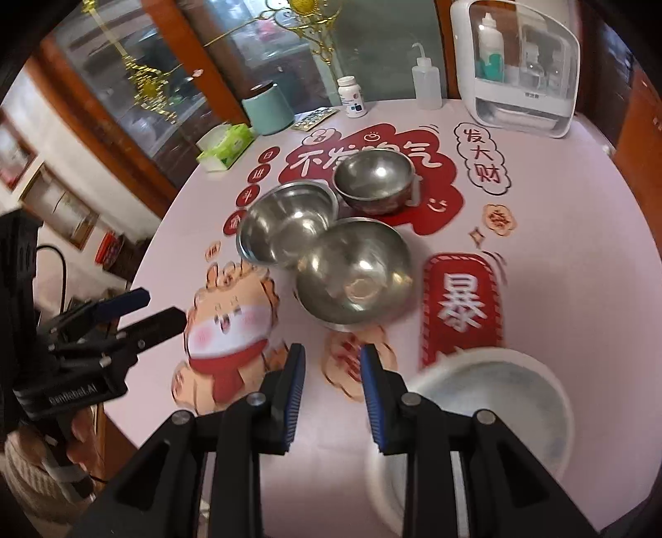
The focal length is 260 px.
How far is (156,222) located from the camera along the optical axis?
4.044 ft

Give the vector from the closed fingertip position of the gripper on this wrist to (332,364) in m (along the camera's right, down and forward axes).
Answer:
(0.000, 0.054, 0.149)

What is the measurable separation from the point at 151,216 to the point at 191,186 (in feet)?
2.996

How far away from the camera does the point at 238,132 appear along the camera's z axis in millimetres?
536

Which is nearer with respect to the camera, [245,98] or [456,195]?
[456,195]

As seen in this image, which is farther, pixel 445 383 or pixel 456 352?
pixel 456 352

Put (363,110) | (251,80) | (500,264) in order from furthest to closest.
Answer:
(251,80)
(363,110)
(500,264)

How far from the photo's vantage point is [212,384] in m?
0.309

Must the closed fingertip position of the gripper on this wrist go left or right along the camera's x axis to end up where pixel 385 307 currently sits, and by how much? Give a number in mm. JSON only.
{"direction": "right", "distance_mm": 49}

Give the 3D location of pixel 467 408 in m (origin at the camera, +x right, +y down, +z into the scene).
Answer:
(0.131, 0.119, 0.198)

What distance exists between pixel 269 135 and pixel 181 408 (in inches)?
25.60

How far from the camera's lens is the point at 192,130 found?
1.278 m

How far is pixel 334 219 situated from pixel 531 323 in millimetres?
271

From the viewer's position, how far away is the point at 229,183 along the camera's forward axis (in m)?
0.519

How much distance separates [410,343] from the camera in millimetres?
263

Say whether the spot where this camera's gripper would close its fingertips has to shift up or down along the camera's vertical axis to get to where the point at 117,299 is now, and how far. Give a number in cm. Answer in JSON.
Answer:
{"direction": "up", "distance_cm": 2.4}

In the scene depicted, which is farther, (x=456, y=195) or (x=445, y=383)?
(x=456, y=195)

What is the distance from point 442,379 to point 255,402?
0.664 ft

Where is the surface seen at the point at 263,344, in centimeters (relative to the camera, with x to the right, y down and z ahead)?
(-8.9, 7.8, 31.4)

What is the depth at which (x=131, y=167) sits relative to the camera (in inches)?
34.24

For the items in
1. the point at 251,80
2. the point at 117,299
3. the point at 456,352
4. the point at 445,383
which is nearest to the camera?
the point at 117,299

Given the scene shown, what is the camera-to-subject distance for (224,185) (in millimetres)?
524

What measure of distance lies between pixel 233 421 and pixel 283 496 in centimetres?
26.0

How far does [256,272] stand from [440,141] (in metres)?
0.405

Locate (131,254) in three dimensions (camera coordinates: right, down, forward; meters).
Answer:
(-1.163, -0.178, 1.119)

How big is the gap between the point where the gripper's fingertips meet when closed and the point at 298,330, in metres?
0.186

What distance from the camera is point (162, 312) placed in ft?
0.441
